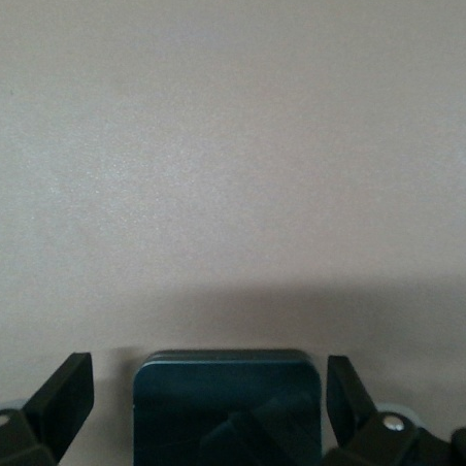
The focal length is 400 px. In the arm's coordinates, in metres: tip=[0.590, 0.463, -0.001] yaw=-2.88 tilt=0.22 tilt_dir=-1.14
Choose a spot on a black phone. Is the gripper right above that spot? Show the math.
Black phone: at (228, 403)
Going straight down, the gripper lands at: (213, 365)
Error right in the image ≈ 0.007 m
Error up in the image ≈ -0.011 m
Image right, in the arm's axes = (cos(yaw), sin(yaw)) = (cos(-2.88), sin(-2.88)) = (-0.966, -0.259)
Image up, in the arm's axes = (-sin(yaw), cos(yaw)) = (0.259, -0.966)
Move = error right × image right + error up × image up = 0.007 × (-0.966, -0.259) + (-0.011) × (0.259, -0.966) = (-0.010, 0.009) m
Goal = tip + move = (0.590, 0.463) + (-0.010, 0.009) = (0.580, 0.472) m
Distance to move = √((-0.010)² + 0.009²) = 0.013 m
Lined up (within 0.02 m)? 0.013 < 0.02, so yes
